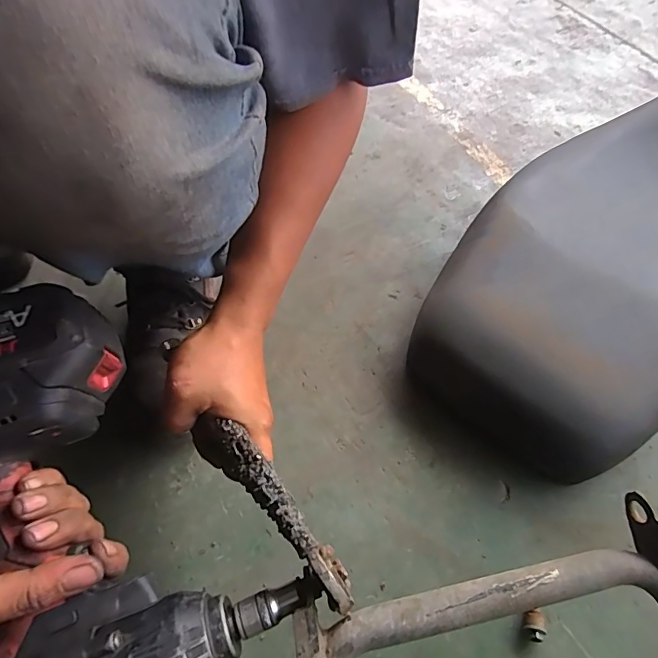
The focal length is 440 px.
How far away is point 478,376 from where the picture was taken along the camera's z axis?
44.4cm

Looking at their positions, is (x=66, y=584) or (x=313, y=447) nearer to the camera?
(x=66, y=584)

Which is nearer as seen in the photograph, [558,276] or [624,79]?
[558,276]

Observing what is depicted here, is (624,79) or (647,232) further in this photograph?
(624,79)

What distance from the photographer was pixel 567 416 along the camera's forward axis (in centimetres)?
38.9

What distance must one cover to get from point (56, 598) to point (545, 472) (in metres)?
0.400

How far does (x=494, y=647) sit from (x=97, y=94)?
440 mm

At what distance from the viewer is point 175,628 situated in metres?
0.238

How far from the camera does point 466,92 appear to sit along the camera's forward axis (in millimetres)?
873

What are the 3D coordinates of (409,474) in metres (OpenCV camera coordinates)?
(0.087, 0.151, 0.430)

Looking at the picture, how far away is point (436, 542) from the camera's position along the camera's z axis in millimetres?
388

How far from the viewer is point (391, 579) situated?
374mm

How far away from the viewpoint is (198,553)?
40.1 centimetres

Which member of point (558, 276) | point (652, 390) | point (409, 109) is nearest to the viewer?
point (652, 390)

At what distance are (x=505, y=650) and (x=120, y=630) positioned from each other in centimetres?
29.7

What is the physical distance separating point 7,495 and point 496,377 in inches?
15.60

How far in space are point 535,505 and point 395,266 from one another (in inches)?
13.63

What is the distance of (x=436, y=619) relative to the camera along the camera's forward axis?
0.254 meters

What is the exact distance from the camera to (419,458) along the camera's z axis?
1.436 ft

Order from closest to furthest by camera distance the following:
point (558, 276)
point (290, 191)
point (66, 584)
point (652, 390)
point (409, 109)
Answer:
point (66, 584) < point (290, 191) < point (652, 390) < point (558, 276) < point (409, 109)

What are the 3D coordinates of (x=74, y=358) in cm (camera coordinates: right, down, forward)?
(-14.7, 2.0, 28.0)

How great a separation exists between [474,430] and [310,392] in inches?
7.32

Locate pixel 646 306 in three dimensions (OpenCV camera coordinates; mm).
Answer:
(338, -23, 424)
